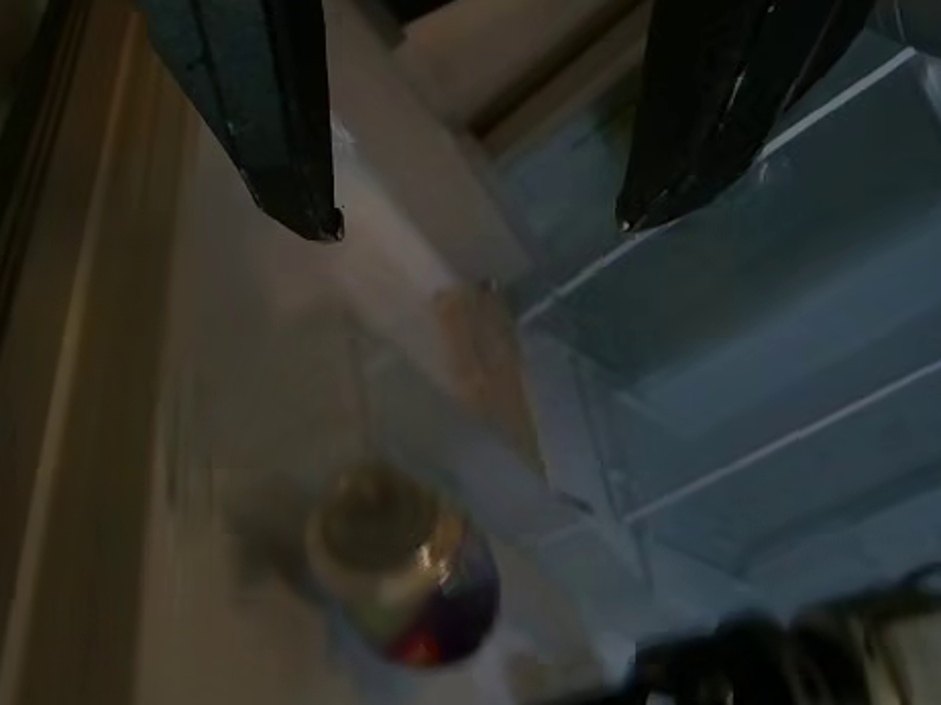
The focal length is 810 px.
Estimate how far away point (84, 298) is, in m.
0.293
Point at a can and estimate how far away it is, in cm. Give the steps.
Location: (402, 579)
Edges: (350, 620), (460, 510)
Size in pixels = sqrt((460 - 350)**2 + (620 - 510)**2) = 156 px
Physical size ~ 5.6 cm
Distance = focal length * physical size / size in pixels = 810 * 5.6 / 156 = 29.1 cm
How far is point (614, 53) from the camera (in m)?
0.884
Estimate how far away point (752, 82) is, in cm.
7.7
